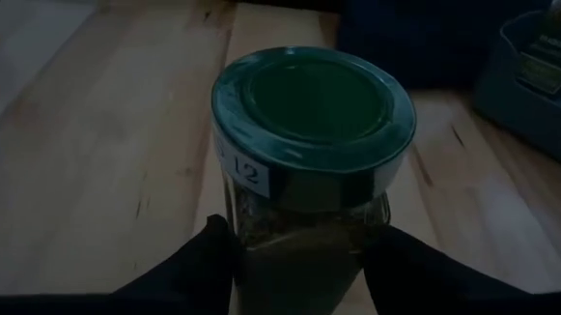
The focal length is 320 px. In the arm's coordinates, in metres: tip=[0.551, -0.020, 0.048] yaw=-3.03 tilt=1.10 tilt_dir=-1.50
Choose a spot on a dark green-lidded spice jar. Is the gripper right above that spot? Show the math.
Dark green-lidded spice jar: at (312, 106)
Going straight down, the gripper lands at: (304, 229)
Error right in the picture ≈ -0.006 m (measured in the arm's xy plane; from this camera angle, the point appears right of the landing spot)
Error up in the picture ≈ -0.001 m
Picture right, in the arm's axes = (cos(yaw), sin(yaw)) = (cos(-3.03), sin(-3.03)) = (-0.994, -0.111)
Picture up, in the arm's axes = (-sin(yaw), cos(yaw)) = (0.111, -0.994)
Move = error right * picture right + error up * picture up = -0.006 * (-0.994, -0.111) + (-0.001) * (0.111, -0.994) = (0.006, 0.002) m
New position = tip + move = (0.551, -0.020) + (0.006, 0.002) = (0.557, -0.018) m
Length of the move = sqrt(0.006^2 + 0.002^2) = 0.006 m
Lined up (within 0.02 m)? 0.006 < 0.02, so yes
